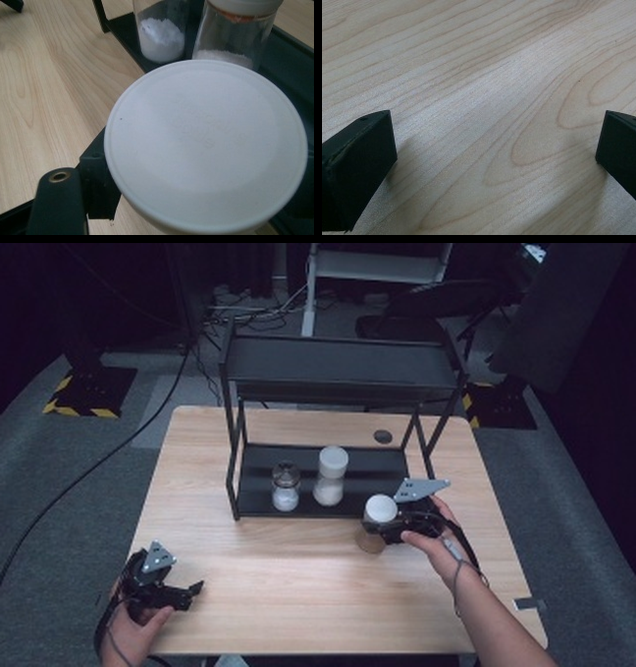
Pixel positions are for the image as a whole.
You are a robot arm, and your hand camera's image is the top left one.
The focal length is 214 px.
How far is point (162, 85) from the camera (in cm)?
8.2
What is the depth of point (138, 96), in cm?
8.0
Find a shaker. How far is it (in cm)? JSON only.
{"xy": [160, 29], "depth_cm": 22.2}
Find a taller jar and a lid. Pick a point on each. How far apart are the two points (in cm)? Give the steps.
Taller jar: pixel (235, 34), depth ≈ 15.2 cm
Lid: pixel (206, 142), depth ≈ 7.0 cm
Gap in the image plane ≈ 7.6 cm
Depth gap = 15.2 - 7.0 = 8.2 cm
Straight-line distance = √(gap in the image plane² + depth gap²) = √(7.6² + 8.2²) = 11.2 cm
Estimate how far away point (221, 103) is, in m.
0.08
